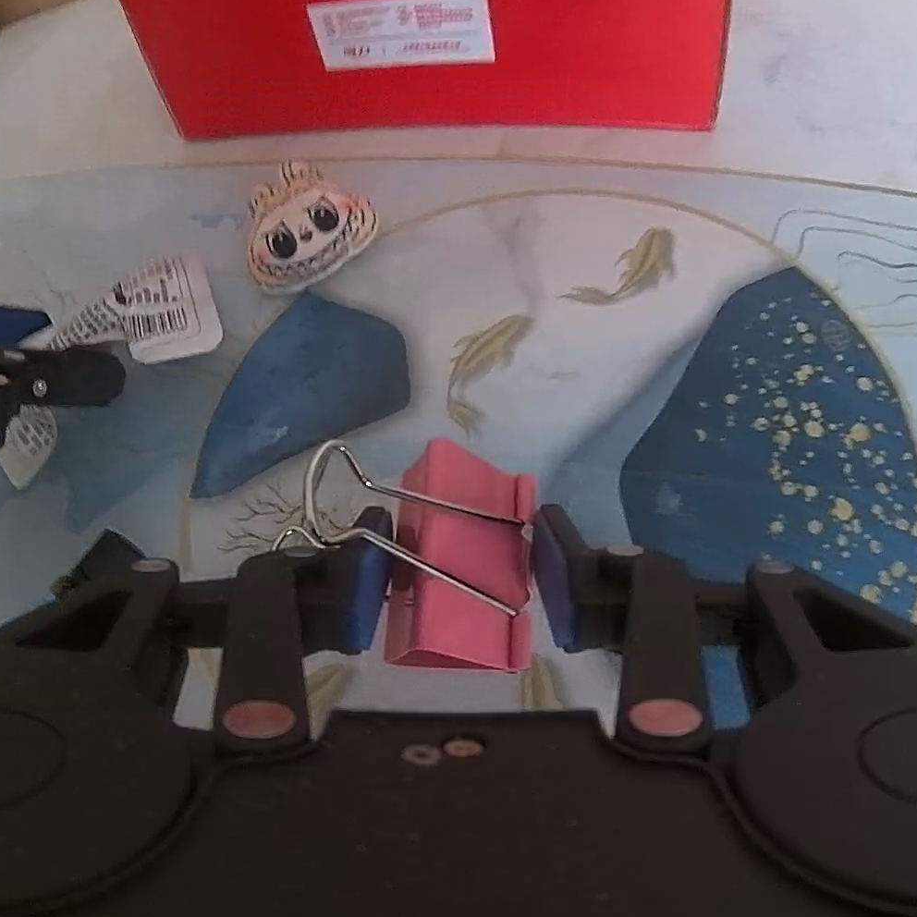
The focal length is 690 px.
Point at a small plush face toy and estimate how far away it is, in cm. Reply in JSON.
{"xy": [310, 238], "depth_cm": 25.1}
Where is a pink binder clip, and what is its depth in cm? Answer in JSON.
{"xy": [467, 562], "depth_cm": 12.5}
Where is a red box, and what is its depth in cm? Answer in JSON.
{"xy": [434, 35], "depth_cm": 27.1}
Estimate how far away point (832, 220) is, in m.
0.251
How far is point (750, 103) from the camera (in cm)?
30.1
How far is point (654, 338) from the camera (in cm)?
23.0
